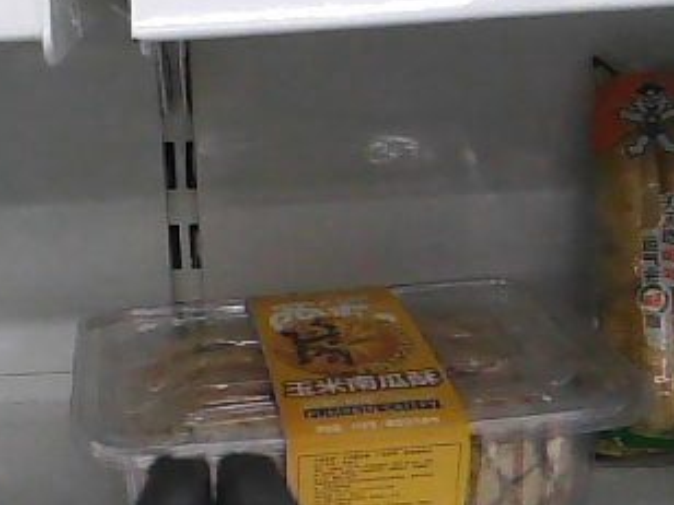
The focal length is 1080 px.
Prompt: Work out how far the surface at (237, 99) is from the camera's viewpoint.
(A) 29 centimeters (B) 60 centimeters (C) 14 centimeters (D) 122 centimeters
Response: (B) 60 centimeters

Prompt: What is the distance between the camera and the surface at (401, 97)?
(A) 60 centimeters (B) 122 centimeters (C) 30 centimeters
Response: (A) 60 centimeters

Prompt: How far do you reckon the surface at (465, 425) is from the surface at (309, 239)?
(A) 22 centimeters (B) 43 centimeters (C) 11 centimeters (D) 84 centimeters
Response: (A) 22 centimeters

